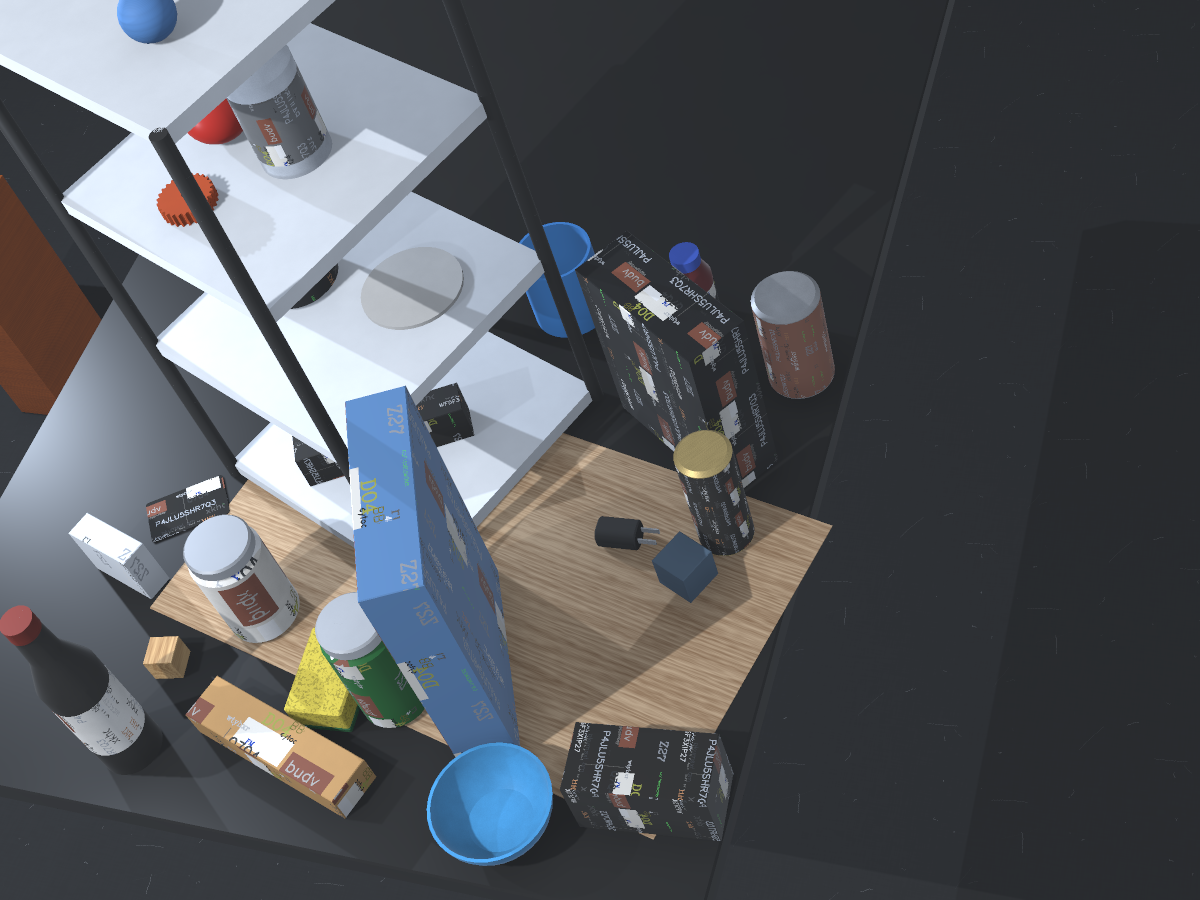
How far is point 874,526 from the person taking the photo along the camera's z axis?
2682 mm

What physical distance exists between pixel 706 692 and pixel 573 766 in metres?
0.160

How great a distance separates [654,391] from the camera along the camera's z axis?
1.657m

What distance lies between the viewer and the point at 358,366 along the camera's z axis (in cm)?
160.3

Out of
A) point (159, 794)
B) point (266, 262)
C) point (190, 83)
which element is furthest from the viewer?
point (159, 794)

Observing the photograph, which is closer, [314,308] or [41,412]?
[314,308]

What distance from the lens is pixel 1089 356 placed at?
2780 millimetres

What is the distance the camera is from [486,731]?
4.998 feet

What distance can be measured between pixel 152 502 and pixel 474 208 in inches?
19.32

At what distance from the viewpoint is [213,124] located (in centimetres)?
148.6

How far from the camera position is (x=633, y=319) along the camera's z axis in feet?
5.153

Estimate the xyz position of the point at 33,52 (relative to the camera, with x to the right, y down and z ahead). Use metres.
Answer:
(-0.427, -0.300, 1.328)

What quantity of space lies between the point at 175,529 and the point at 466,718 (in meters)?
0.476

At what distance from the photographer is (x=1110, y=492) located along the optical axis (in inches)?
103.29

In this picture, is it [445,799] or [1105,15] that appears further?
[1105,15]

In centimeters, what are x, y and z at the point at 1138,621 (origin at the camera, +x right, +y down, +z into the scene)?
(76.0, 24.2, 248.7)

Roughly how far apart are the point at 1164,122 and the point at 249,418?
6.074 ft
